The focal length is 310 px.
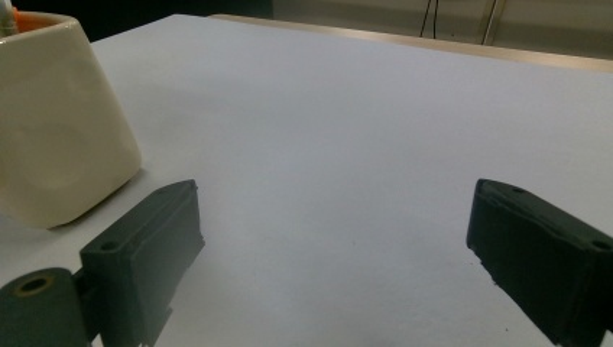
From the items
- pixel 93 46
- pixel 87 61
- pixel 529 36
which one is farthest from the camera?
pixel 529 36

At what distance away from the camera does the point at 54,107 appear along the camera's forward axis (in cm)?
16.5

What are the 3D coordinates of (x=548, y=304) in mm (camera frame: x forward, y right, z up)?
(70, 55, -29)

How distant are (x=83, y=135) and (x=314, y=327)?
0.167m

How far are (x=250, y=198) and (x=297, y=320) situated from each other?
0.088m

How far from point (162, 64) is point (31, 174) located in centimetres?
29.0

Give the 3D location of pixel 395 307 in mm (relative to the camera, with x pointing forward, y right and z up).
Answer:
(148, 43, -63)

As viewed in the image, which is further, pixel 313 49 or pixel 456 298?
pixel 313 49

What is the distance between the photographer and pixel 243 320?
0.147 meters

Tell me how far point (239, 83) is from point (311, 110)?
106mm

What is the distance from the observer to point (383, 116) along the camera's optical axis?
278 mm

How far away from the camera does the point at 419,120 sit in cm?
26.9

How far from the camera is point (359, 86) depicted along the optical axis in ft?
1.066

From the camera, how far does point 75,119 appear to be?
17.6cm

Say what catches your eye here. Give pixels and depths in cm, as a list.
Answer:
- cup [58,123]: 16.9 cm

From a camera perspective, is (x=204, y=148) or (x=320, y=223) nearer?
(x=320, y=223)

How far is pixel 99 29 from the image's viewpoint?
2.613ft

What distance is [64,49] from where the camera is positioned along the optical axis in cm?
16.4
